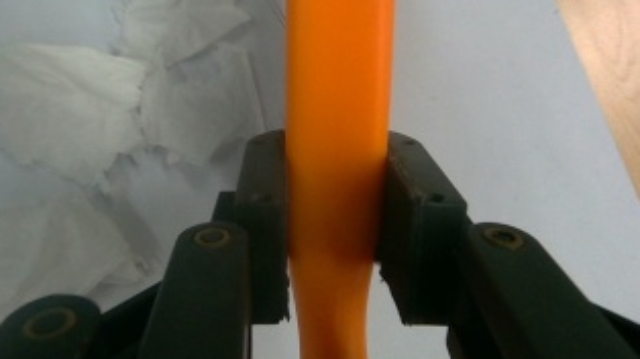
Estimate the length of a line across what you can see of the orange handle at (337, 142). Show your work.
Physical size: about 2.0 cm
Edge pixels: (288, 142), (386, 142)
Size in the image = 386 - 288 = 98 px
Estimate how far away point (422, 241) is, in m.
0.075
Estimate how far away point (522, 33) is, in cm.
20.9
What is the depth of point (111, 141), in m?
0.149
